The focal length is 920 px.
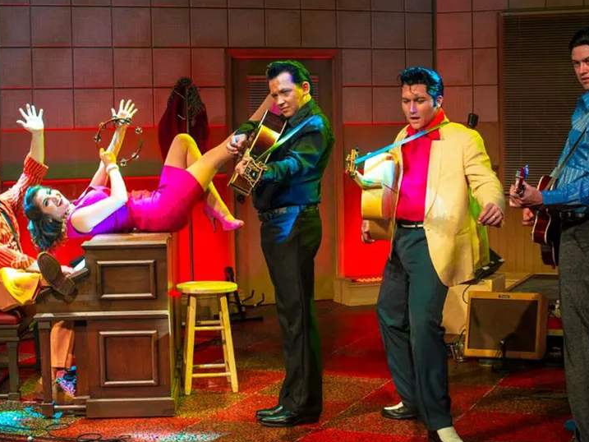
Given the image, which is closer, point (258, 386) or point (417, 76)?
point (417, 76)

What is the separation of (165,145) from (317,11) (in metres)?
1.96

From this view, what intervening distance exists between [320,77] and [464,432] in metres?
4.52

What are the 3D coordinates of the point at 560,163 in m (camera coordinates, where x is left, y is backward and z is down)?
(-1.14, -3.97, -0.24)

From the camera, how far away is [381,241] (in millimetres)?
8488

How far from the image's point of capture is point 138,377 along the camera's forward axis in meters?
4.80

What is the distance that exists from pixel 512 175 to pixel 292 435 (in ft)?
14.8

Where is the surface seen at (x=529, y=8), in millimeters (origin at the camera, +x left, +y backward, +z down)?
(-2064, -8117, -1866)

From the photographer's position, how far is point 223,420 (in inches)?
186

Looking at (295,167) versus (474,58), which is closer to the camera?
(295,167)

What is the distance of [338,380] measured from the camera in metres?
5.55

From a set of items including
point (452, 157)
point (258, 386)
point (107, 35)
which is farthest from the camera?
point (107, 35)

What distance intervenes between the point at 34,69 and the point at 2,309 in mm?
3058

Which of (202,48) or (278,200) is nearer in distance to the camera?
(278,200)

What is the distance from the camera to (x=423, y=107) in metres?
4.10

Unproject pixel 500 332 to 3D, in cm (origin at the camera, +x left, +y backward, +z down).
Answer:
(-129, -578, 70)

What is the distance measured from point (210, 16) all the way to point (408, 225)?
435 cm

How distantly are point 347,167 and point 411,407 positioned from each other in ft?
4.40

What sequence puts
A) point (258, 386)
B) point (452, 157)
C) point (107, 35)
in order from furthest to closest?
1. point (107, 35)
2. point (258, 386)
3. point (452, 157)

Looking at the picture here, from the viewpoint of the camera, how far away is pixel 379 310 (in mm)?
4456

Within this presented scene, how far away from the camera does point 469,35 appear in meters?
8.20

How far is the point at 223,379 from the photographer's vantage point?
5.63 m

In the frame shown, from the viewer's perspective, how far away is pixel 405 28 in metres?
8.31
